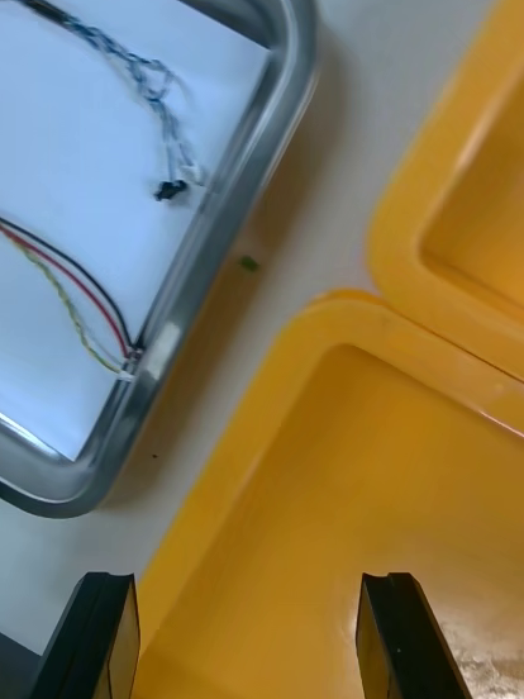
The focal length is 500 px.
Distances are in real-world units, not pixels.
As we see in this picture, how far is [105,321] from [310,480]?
0.12 metres

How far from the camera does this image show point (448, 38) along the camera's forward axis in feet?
0.61

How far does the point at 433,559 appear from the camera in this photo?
0.24 m

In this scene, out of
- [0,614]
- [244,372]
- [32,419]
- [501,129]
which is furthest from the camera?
[0,614]

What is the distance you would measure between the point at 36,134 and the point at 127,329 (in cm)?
9.5

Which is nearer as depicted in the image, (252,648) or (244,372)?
(244,372)

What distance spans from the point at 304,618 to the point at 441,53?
270 mm

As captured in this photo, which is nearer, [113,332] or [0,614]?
[113,332]

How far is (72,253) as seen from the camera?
9.05 inches

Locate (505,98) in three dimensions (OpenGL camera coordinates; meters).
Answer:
(0.065, 0.067, -0.133)

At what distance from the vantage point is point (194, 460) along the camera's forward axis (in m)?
0.25

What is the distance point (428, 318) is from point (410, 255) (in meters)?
0.02

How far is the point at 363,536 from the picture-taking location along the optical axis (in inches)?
9.72

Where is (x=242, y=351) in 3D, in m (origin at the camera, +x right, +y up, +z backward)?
(-0.009, -0.001, -0.233)

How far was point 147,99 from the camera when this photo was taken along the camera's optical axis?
0.21m

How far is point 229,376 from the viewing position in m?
0.24

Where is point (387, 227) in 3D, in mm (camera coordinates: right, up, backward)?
(37, 36, -146)

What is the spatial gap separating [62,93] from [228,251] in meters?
0.10

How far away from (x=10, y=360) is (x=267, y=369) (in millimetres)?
157

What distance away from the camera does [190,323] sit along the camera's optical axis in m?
0.20

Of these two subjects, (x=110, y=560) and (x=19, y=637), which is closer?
(x=110, y=560)

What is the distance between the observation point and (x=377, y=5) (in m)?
0.19

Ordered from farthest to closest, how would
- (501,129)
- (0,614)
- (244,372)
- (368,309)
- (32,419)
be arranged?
(0,614) > (32,419) > (244,372) > (501,129) > (368,309)
